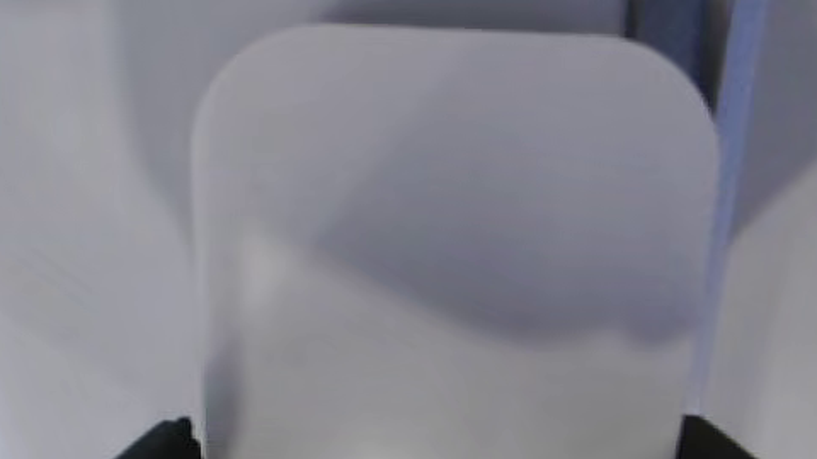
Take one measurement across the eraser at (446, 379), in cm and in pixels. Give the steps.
Physical span ≈ 6.1 cm
Edges: (210, 379), (688, 379)
Apparent span = 688 − 210 = 478 px
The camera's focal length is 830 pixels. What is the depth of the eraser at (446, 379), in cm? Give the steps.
Depth = focal length × physical span ÷ apparent span = 830 × 6.1 ÷ 478 = 10.6 cm
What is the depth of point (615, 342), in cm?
10.5
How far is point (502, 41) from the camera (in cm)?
9.7
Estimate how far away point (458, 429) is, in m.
0.11
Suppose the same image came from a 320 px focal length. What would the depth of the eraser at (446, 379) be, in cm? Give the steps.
Depth = focal length × physical span ÷ apparent span = 320 × 6.1 ÷ 478 = 4.1 cm
